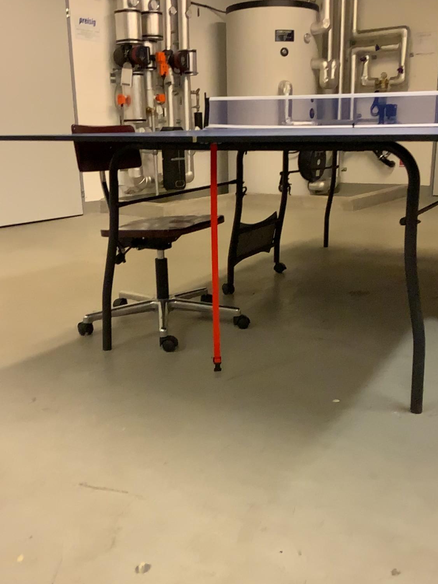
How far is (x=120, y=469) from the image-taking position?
1449mm

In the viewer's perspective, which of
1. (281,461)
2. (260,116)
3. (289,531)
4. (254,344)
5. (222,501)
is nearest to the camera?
(289,531)

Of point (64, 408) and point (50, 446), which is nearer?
point (50, 446)

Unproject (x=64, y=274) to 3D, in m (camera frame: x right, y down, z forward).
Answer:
(-0.83, -0.09, 3.39)

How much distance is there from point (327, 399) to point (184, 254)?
1.59 meters

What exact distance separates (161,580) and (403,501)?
1.75ft

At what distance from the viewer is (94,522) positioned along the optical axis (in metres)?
1.25

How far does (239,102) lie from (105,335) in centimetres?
140

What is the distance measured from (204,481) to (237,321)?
1175 mm

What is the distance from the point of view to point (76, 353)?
2.20 m

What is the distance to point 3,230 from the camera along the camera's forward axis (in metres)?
4.87

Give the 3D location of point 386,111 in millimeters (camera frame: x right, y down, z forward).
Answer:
(720, -780, 2658)

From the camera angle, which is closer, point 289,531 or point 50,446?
point 289,531

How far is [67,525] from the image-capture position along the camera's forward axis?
4.10ft

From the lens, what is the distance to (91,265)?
3593mm

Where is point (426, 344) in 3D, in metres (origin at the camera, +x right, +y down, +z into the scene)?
(0.75, 0.19, 2.21)

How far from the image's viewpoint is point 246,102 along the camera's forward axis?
3017mm

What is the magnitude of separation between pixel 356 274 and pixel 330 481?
6.55ft

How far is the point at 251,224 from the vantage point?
3131 millimetres

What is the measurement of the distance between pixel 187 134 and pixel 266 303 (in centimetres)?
122

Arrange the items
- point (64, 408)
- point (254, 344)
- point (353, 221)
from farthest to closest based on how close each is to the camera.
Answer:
point (353, 221)
point (254, 344)
point (64, 408)

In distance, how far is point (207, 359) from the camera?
6.89 ft

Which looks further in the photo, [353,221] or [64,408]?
[353,221]
